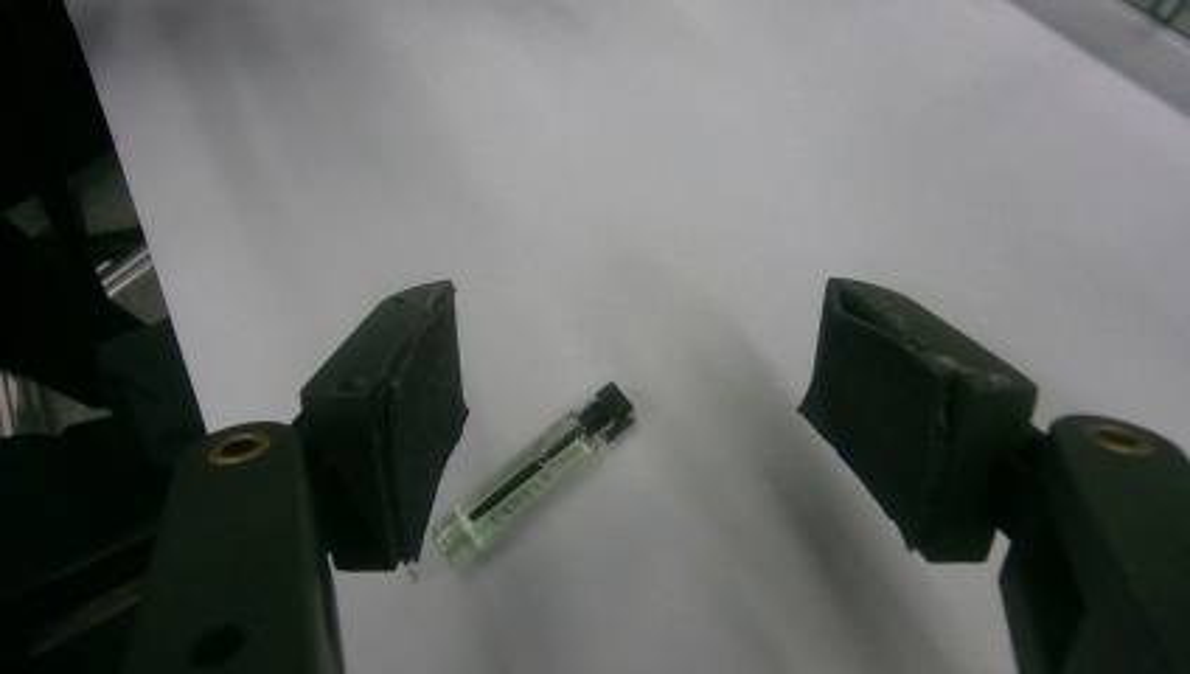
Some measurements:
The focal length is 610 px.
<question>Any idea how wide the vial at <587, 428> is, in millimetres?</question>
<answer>10 millimetres.</answer>
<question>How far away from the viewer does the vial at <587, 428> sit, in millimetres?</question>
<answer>133 millimetres.</answer>
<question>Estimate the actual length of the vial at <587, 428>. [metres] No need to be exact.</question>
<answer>0.05 metres.</answer>
